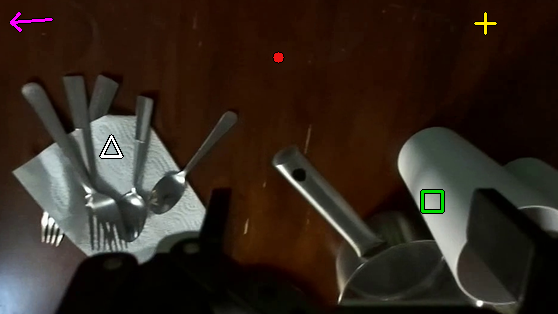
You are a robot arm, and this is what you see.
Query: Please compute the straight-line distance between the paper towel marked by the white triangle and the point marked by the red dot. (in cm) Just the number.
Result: 18.7
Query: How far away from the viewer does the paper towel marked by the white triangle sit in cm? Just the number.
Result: 43.6
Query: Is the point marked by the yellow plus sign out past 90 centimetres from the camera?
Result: no
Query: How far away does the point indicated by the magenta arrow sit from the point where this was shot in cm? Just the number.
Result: 38.3
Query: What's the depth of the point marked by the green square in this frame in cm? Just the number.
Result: 37.9
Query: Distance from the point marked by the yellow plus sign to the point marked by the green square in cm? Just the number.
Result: 17.8
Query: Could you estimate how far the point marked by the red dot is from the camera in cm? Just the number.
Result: 41.4
